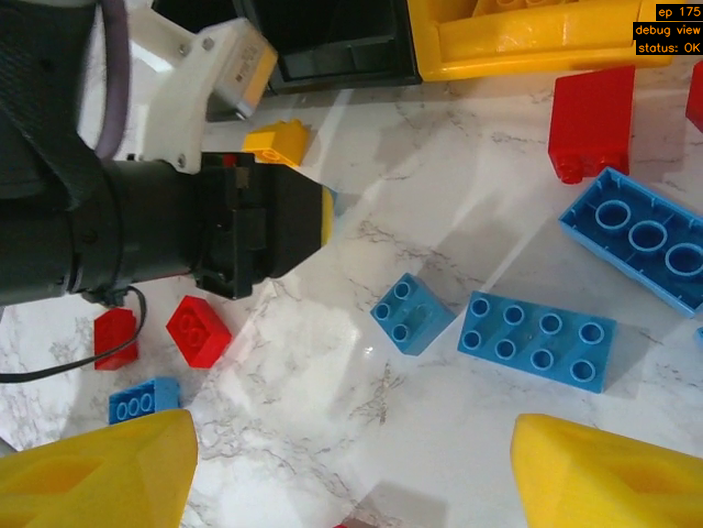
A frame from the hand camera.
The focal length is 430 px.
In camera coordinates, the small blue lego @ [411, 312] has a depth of 23 centimeters.
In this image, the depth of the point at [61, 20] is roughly 11 centimeters.
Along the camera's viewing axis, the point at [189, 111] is 19 centimeters out.
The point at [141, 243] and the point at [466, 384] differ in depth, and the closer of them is the point at [141, 243].
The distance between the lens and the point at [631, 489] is 6 centimeters.
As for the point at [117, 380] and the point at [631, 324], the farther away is the point at [117, 380].
